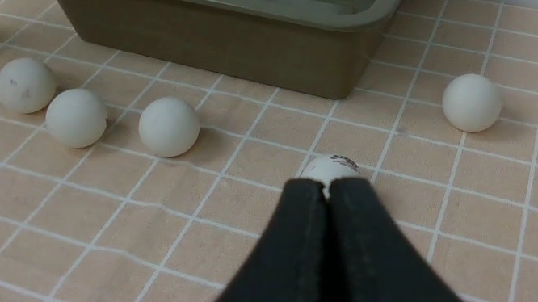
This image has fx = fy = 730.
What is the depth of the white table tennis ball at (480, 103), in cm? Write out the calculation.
Real size ≈ 4.0 cm
Edge pixels: (442, 103), (502, 103)
Size in pixels = 502 - 442 = 60 px
Distance from the camera = focal length * real size / size in pixels = 730 * 4.0 / 60 = 48.7 cm
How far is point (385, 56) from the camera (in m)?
0.598
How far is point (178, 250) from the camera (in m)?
0.434
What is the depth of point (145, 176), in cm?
48.6
